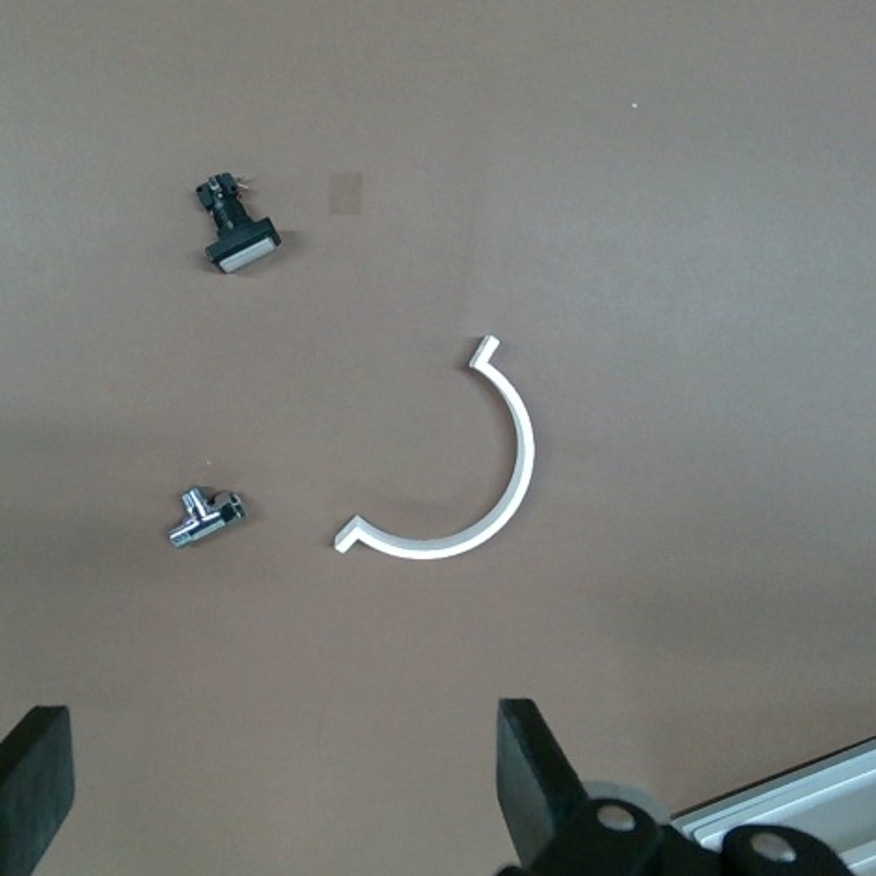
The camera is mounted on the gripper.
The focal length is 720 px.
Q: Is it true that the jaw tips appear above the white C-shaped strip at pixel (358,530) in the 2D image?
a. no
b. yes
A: a
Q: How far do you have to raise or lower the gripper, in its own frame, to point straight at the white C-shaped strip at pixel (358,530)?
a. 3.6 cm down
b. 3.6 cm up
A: a
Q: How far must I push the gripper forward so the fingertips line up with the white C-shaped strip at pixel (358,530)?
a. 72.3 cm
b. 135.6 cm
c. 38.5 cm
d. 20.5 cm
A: c
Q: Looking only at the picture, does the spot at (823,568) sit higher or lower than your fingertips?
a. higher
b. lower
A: a
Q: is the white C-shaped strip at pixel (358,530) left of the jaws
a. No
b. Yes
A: a
